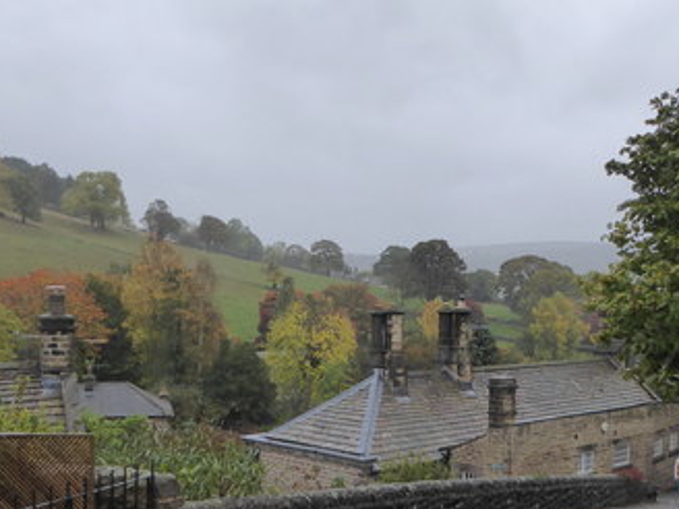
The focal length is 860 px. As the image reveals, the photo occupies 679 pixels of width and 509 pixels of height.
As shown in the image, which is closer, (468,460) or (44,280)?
(468,460)

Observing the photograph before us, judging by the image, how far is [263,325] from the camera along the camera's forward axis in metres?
79.6

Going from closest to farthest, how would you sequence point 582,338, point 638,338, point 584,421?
point 638,338 → point 584,421 → point 582,338

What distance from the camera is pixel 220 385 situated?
5284cm

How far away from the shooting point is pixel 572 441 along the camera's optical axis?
3090 centimetres

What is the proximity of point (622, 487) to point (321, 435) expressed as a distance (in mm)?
9023

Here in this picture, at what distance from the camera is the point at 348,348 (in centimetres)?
6182

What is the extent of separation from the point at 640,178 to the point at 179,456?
25.4 feet

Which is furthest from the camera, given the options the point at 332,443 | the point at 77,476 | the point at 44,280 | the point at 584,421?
the point at 44,280

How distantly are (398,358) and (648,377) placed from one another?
56.6 ft

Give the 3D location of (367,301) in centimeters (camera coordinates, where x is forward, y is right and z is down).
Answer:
(7683, 251, 427)

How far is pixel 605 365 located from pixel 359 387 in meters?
14.5

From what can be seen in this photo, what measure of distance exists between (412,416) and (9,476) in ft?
64.9

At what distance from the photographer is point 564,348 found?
78903 mm

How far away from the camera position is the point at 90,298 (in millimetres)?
59375

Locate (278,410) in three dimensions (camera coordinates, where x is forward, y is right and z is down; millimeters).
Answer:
(56391, -4049, 10418)

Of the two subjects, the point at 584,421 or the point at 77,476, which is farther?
the point at 584,421

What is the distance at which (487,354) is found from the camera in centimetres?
5874

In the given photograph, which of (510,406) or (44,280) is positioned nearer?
(510,406)

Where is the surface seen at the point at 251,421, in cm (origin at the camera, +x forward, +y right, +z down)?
(5343, -553, 1053)

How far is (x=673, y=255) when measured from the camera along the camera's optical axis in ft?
36.4

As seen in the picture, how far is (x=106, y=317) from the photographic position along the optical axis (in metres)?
60.0

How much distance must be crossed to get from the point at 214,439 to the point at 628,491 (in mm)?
11658
